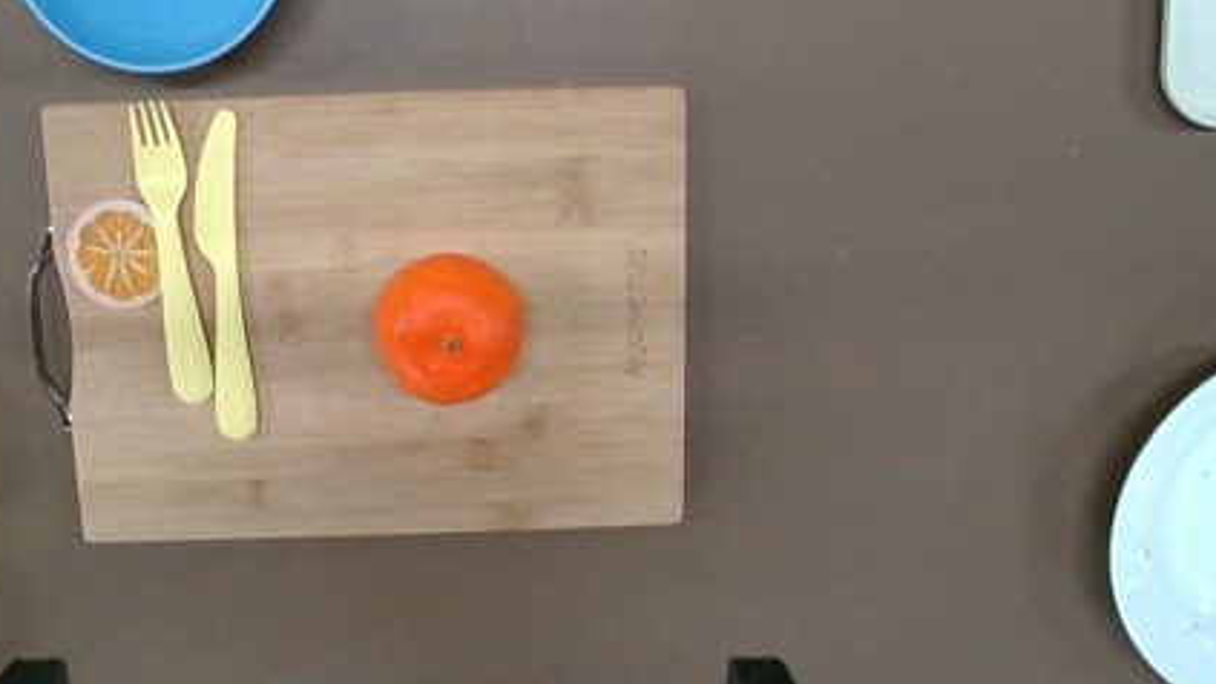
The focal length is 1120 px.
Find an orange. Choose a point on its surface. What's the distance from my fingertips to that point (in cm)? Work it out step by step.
Where the fingertips would meet: at (402, 683), depth ≈ 16.4 cm
Orange: at (447, 314), depth ≈ 53.4 cm
Ahead = object depth - fingertip depth = 53.4 - 16.4 = 37.0 cm
Right of the fingertips ≈ -0.2 cm
Down from the fingertips ≈ -3.7 cm
Distance = sqrt(ahead^2 + right^2 + down^2) = sqrt(37.0^2 + (-0.2)^2 + (-3.7)^2) = 37.2 cm
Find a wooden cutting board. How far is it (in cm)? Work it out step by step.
Pixel: (556, 185)
Opposite edges: (69, 322), (681, 306)
Size in pixels = sqrt((681 - 69)^2 + (322 - 306)^2) = 612 px
Real size ≈ 32.3 cm
Distance from the camera = focal length * real size / size in pixels = 1120 * 32.3 / 612 = 59.1 cm
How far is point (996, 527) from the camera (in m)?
0.629
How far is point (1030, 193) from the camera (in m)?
0.596
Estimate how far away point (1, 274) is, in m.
0.591
